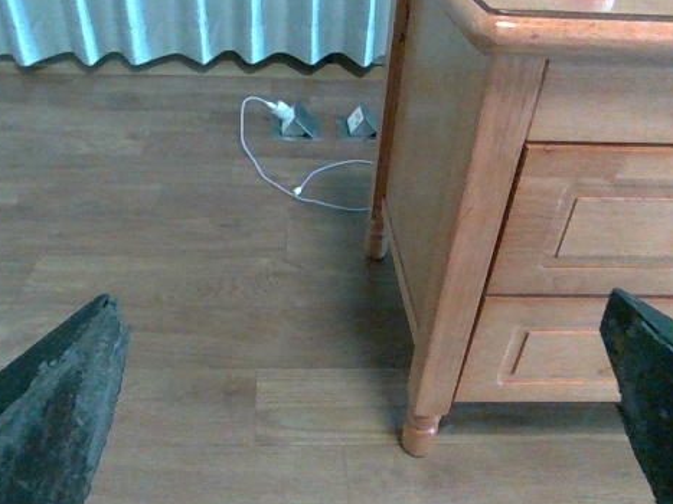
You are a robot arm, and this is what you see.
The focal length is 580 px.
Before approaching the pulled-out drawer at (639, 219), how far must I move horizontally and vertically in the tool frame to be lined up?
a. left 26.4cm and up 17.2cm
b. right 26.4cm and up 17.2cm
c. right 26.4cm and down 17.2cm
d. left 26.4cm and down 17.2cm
c
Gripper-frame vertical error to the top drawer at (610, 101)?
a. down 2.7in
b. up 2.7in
a
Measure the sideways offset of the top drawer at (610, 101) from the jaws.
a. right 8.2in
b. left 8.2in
a
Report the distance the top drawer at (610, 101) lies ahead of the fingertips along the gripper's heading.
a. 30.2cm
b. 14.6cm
a
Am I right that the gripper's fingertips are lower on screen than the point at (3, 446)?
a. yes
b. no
b
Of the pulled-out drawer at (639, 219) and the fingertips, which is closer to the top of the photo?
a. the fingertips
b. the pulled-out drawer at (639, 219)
b
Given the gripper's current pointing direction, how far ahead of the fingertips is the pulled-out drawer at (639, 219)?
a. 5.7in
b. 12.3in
b
